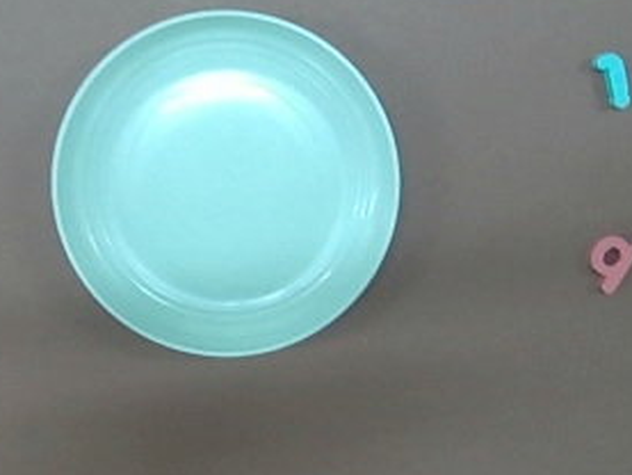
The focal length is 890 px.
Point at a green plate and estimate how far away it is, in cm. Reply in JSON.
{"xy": [224, 151], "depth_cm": 52.0}
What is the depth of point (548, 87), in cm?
51.7
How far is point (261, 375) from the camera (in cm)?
54.8
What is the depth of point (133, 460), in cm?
55.8
